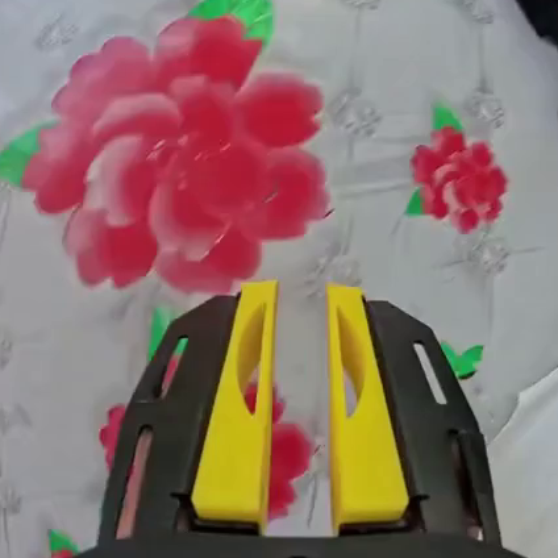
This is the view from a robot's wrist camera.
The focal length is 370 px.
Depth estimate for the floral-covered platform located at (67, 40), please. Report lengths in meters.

Maybe 0.219 meters.

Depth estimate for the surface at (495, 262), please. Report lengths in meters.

Maybe 0.239 meters.

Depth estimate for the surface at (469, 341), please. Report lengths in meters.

Maybe 0.234 meters.

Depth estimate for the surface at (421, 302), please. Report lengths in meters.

Maybe 0.231 meters.

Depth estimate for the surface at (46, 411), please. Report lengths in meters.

Maybe 0.205 meters.

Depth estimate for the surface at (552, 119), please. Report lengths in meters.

Maybe 0.255 meters.

